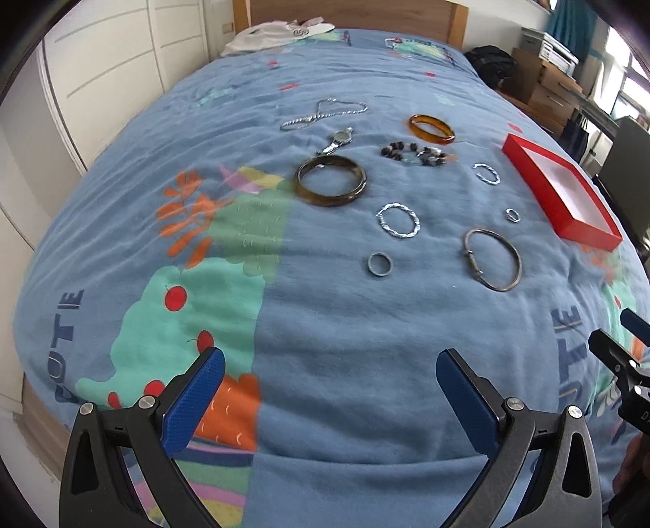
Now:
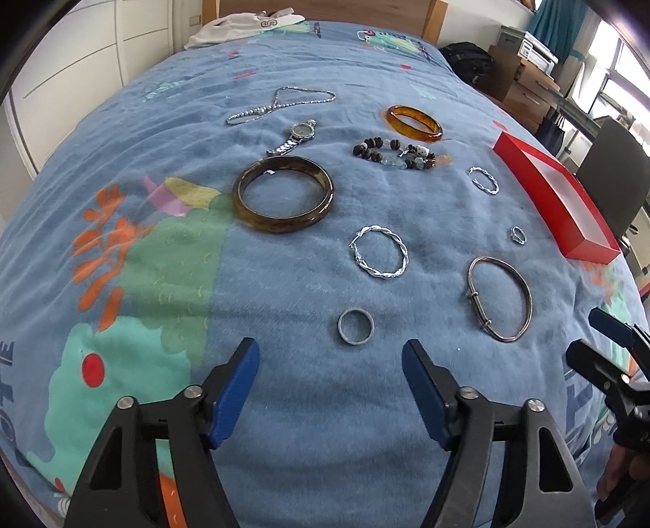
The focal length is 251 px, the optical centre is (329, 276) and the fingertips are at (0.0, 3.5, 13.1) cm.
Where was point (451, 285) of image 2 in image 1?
[451, 246]
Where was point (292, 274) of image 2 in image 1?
[337, 230]
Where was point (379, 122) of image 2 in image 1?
[402, 129]
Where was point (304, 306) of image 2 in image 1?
[345, 249]
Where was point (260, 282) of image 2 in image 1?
[315, 235]
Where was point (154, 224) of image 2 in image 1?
[233, 198]
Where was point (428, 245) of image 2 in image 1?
[435, 218]
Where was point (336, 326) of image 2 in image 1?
[366, 263]
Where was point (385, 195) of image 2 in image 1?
[403, 183]
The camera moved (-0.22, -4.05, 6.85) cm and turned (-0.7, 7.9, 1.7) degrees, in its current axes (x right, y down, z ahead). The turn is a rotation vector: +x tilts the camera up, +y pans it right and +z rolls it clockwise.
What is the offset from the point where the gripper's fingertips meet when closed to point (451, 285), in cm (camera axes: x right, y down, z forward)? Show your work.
Match in image 1: (451, 246)
Lens distortion: too large to triangulate
Depth by eye: about 15.5 cm
Right of the camera: about 8.2 cm
Down from the camera: about 0.6 cm
From the fingertips = (right, down, depth) - fingertips = (8.2, 0.6, 15.5) - (0.0, 3.5, 13.1) = (8.2, -2.9, 2.4) cm
Between the fingers? no
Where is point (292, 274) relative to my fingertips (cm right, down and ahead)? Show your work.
Match in image 1: (337, 230)
Lens distortion: small
Without the rotation = (337, 230) rotated by (0.7, -7.9, -1.7) degrees = (301, 227)
Parallax in y = 227 - 274 = -47 px
Pixels from centre = 227 - 276 = -49 px
Depth = (focal length * move down - pixels from centre * move ahead) / parallax = (251 * (-4.05) - (-49) * 6.85) / (-47) = (-1016.55 - (-335.65)) / (-47) = -680.9 / (-47) = 14.5 cm
Right of the camera = (x - centre x) * depth / focal length = (292 - 329) * 14.5 / 251 = -2.1 cm
Down from the camera = (y - centre y) * depth / focal length = (274 - 276) * 14.5 / 251 = -0.1 cm
From the fingertips = (right, down, depth) - fingertips = (-2.1, -0.1, 14.5) - (0.0, 3.5, 13.1) = (-2.1, -3.6, 1.4) cm
Between the fingers? no
